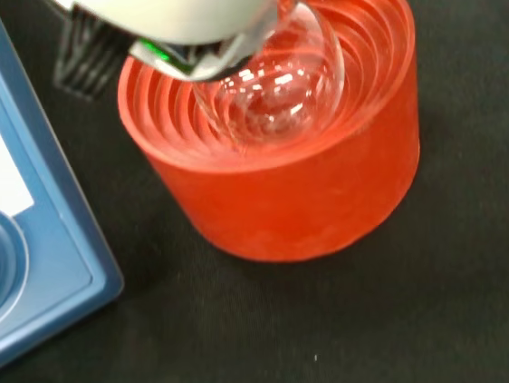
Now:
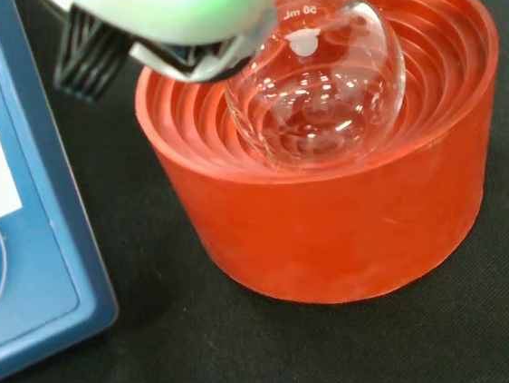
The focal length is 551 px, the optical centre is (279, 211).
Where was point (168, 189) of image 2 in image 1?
[153, 171]
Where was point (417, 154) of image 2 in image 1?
[351, 139]
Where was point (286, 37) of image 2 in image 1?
hidden
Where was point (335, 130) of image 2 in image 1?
[290, 113]
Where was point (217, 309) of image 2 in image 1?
[206, 271]
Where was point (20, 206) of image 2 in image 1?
[32, 203]
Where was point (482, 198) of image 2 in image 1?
[419, 159]
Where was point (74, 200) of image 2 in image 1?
[75, 192]
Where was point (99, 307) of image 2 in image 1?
[108, 279]
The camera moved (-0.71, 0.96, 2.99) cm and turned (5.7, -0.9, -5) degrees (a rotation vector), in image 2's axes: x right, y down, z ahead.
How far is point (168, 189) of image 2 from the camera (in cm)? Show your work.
Same point in image 1: (153, 171)
Lens distortion: small
Corrected for the turn = (153, 171) rotated by (-5.7, 0.9, 5) degrees = (164, 215)
Shift in y = 215 - 189 = 26 px
Pixels from centre = 215 - 211 = 4 px
Depth = (focal length × move down - pixels from centre × move ahead) / shift = (551 × 0.96 - 4 × 2.99) / 26 = (528.96 - 11.96) / 26 = 517 / 26 = 19.9 cm
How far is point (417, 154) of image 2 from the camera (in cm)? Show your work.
Same point in image 1: (351, 139)
Lens distortion: small
Corrected for the turn = (351, 139) rotated by (-5.7, 0.9, 5) degrees = (363, 201)
Shift in x = 363 - 417 = -54 px
Pixels from centre = 363 - 279 = 84 px
Depth = (focal length × move right - pixels from centre × move ahead) / shift = (551 × (-0.71) - 84 × 2.99) / (-54) = (-391.21 - 251.16) / (-54) = -642.37 / (-54) = 11.9 cm
